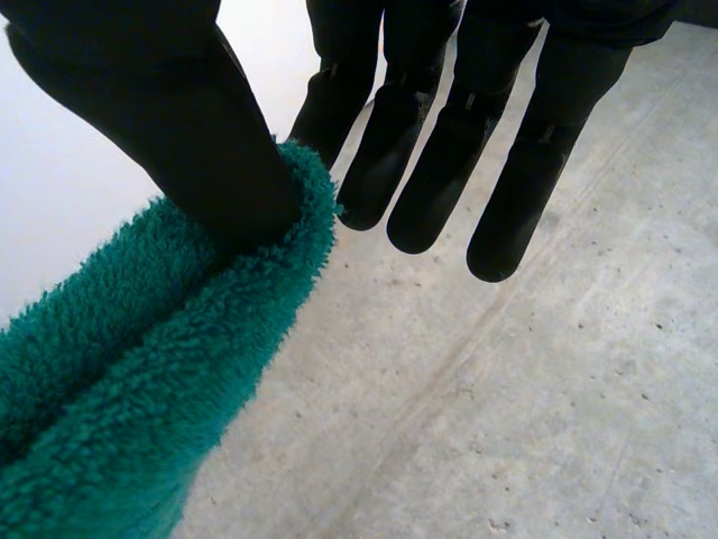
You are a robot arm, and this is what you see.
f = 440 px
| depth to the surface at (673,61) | 1.00 m. |
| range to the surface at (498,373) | 0.68 m. |
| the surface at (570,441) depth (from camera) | 0.60 m. |
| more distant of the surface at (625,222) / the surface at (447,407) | The surface at (625,222). |
